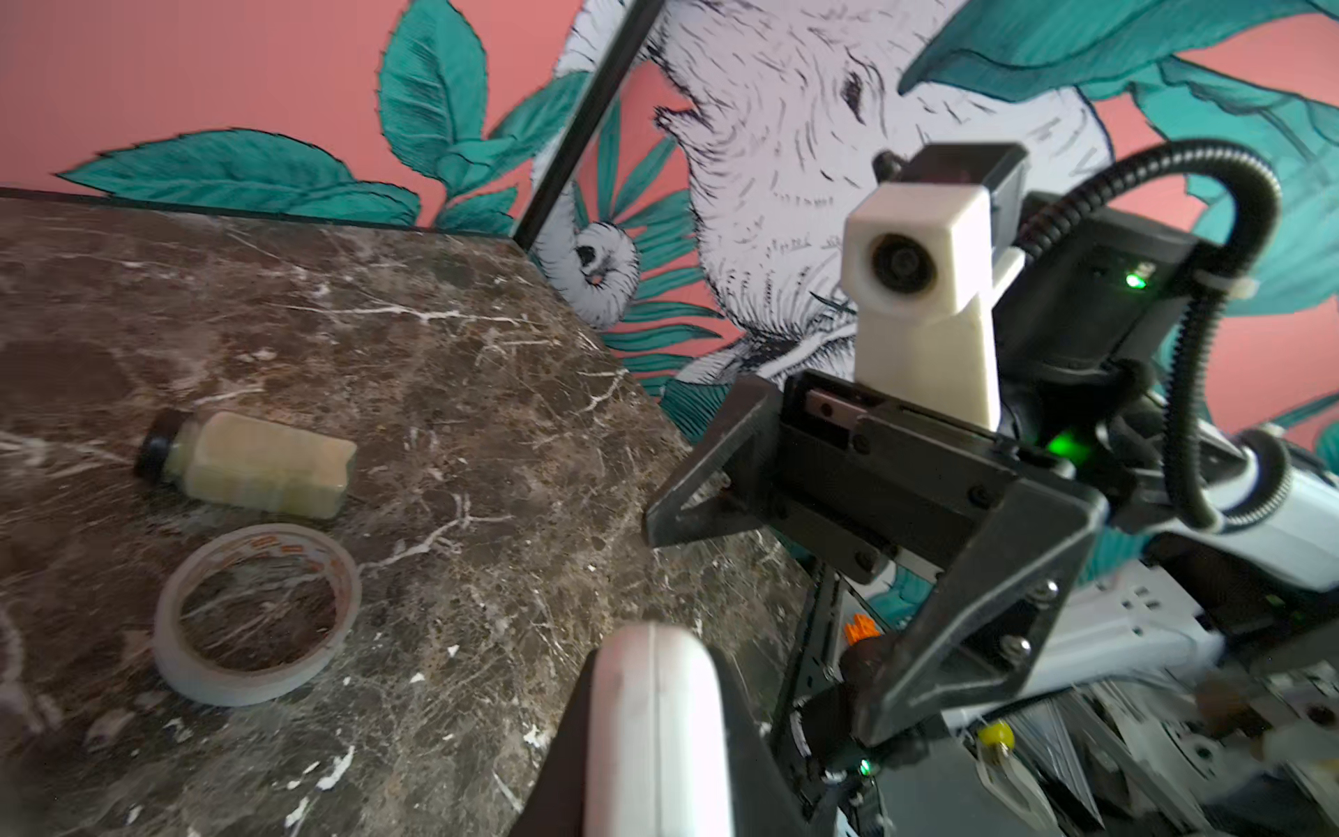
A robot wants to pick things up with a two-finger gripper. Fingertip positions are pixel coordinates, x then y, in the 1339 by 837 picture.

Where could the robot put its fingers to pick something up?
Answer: [[135, 599], [213, 608]]

